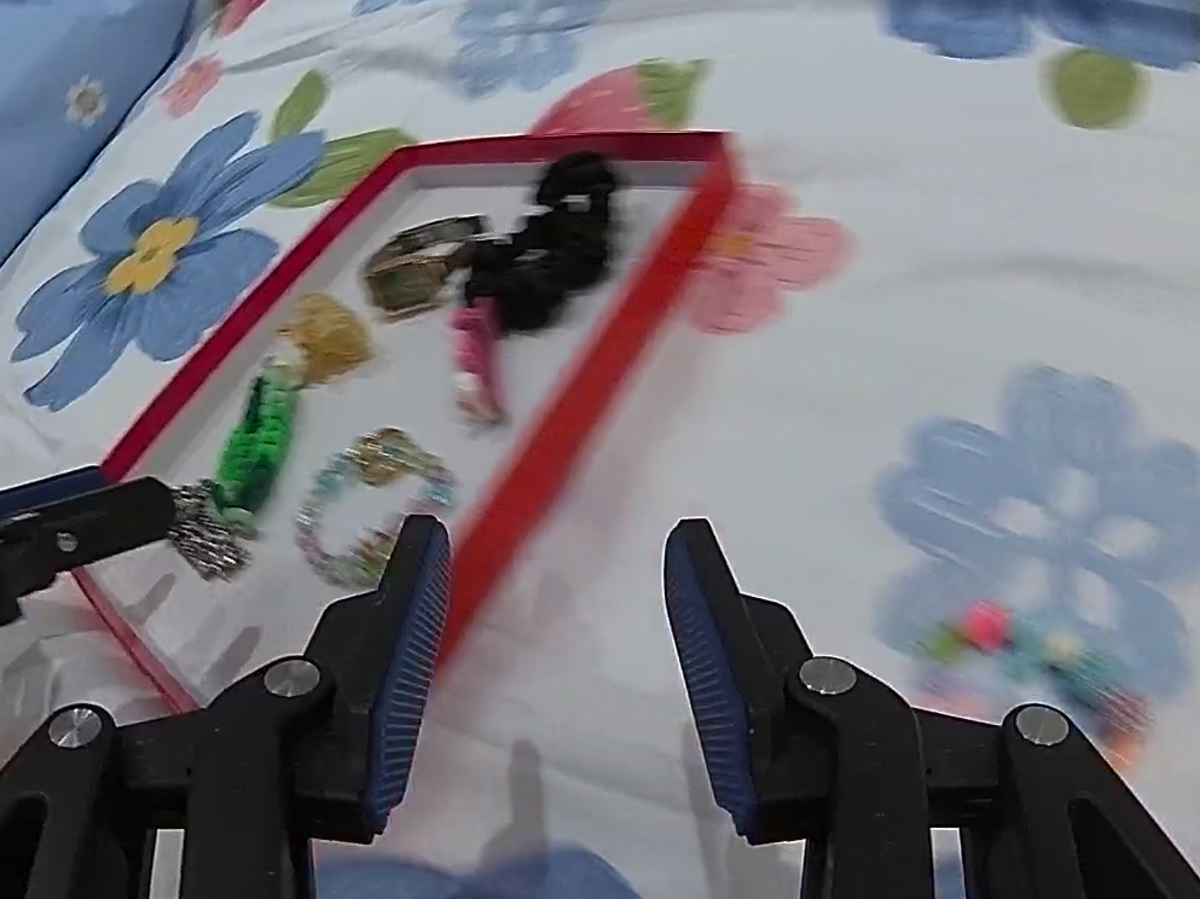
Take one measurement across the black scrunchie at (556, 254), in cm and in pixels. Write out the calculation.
Actual span ≈ 7.3 cm
Edge pixels: (494, 306), (617, 179)
Span in pixels = √((617 − 494)² + (306 − 179)²) = 177 px
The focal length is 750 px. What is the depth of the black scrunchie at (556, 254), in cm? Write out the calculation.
Depth = focal length × actual span / span in pixels = 750 × 7.3 / 177 = 30.9 cm
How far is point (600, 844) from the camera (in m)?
0.151
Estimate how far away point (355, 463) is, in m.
0.275
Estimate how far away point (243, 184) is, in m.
0.485
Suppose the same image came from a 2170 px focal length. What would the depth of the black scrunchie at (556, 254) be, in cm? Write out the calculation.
Depth = focal length × actual span / span in pixels = 2170 × 7.3 / 177 = 89.5 cm
